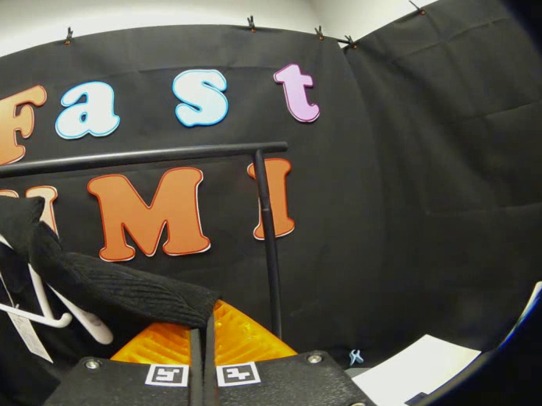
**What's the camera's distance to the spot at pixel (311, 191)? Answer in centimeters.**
Maybe 102.1 centimeters.

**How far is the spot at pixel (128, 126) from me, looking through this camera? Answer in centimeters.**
About 70.9 centimeters from the camera.

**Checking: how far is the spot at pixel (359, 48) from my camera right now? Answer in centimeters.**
That's 124.5 centimeters.

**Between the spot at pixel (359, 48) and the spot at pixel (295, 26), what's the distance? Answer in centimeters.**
The distance is about 45.3 centimeters.

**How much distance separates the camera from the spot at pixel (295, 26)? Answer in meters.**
1.258 meters, roughly.

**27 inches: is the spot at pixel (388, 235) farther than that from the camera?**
yes

